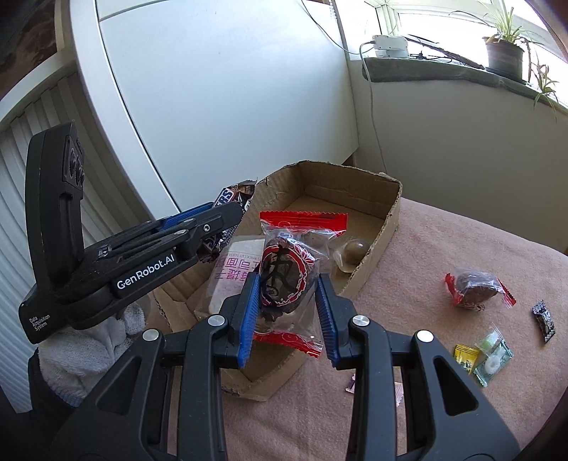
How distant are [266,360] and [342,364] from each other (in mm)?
133

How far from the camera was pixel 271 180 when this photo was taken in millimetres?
299

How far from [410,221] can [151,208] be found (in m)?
0.35

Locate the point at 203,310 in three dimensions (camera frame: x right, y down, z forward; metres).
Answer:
(-0.076, 0.081, 0.184)

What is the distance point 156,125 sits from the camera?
0.24m

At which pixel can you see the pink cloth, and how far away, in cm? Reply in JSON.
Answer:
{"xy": [444, 248], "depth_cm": 20.5}

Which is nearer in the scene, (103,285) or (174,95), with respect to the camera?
(103,285)

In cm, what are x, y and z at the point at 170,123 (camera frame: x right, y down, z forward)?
(-16.0, -14.0, 25.3)

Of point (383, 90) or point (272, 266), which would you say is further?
point (383, 90)

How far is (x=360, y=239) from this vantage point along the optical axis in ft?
0.82

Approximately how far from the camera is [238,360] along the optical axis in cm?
6.4

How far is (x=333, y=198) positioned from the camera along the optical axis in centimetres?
30.6

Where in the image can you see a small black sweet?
(545, 319)

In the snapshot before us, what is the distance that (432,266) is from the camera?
19.6 cm

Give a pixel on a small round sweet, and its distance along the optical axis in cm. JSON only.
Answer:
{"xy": [353, 250], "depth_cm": 21.6}

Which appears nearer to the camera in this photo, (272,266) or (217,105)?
(272,266)

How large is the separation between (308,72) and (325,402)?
22.82 inches

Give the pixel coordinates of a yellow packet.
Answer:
[466,356]

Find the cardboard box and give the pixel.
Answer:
(391,209)

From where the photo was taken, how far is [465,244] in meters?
0.20

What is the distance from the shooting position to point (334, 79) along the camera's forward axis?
0.51m

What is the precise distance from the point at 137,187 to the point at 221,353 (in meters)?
0.26

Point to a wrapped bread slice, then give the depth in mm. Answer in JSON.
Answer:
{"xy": [231, 262], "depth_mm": 201}
